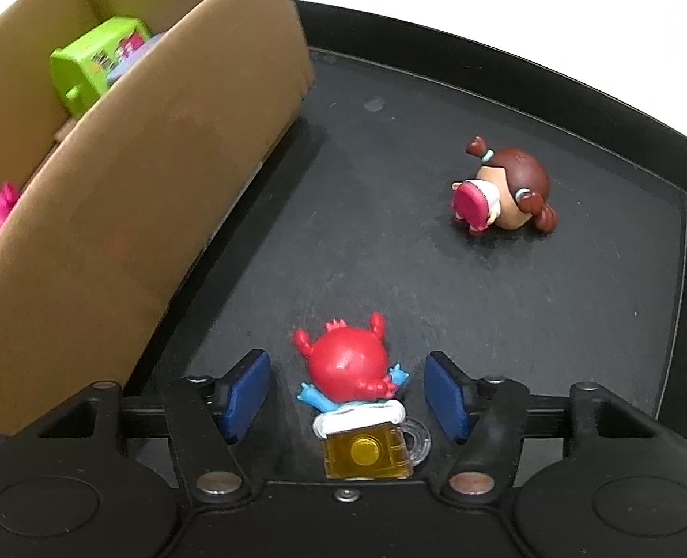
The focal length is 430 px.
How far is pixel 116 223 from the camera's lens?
0.12 metres

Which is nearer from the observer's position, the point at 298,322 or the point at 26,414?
the point at 26,414

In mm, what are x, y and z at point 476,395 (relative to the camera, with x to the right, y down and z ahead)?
(32, 28, 97)

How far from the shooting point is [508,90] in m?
0.21

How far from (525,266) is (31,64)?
29.0 centimetres

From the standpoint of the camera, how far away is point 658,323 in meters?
0.16

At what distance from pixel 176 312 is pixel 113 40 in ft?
0.51

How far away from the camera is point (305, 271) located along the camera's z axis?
185mm

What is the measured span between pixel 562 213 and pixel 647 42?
22.8 cm

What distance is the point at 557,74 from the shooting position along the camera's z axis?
0.18m

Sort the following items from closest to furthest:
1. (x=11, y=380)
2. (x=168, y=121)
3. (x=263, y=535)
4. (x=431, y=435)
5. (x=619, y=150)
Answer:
(x=263, y=535)
(x=11, y=380)
(x=168, y=121)
(x=431, y=435)
(x=619, y=150)

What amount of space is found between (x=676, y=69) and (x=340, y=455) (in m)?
0.36

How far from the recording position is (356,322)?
17.5 cm

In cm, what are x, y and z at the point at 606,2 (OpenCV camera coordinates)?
(24.0, -24.8, 27.4)

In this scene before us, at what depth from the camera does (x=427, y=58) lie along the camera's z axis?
214mm

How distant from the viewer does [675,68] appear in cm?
23.5

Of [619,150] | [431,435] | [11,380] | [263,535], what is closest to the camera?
[263,535]

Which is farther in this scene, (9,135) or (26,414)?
(9,135)

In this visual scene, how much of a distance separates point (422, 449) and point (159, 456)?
3.82 inches

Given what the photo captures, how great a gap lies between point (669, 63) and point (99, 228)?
0.39 metres

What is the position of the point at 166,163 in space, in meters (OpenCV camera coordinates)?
(-0.059, -0.038, 0.130)

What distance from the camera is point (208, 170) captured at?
0.494 ft

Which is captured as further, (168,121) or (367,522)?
(168,121)
